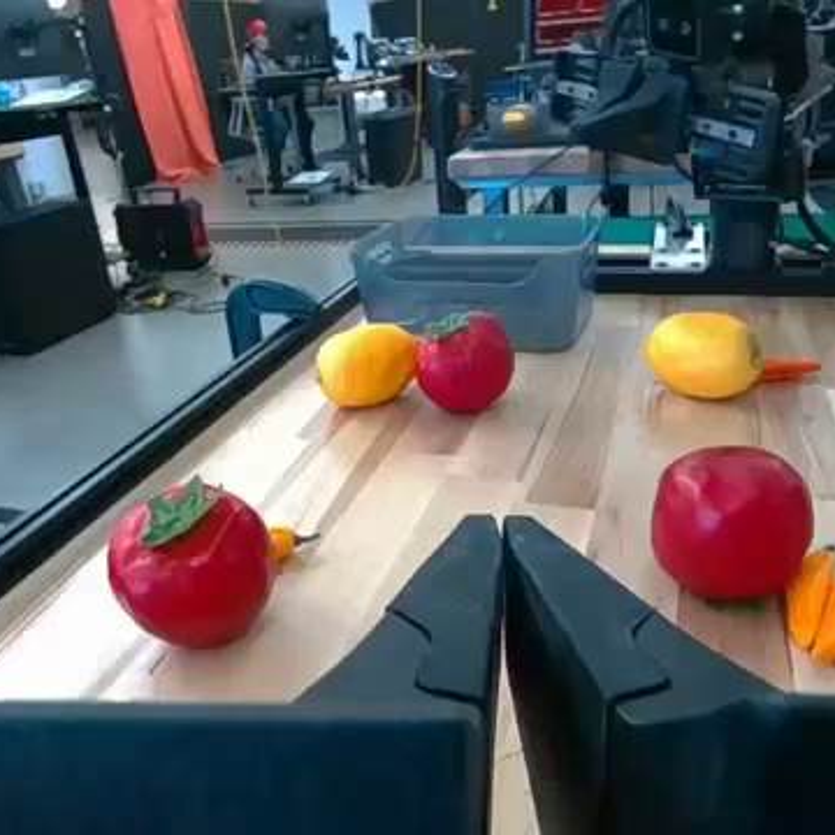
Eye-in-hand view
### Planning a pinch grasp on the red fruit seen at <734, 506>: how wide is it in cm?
A gripper closing on the red fruit seen at <734, 506> needs an opening of about 6.3 centimetres.

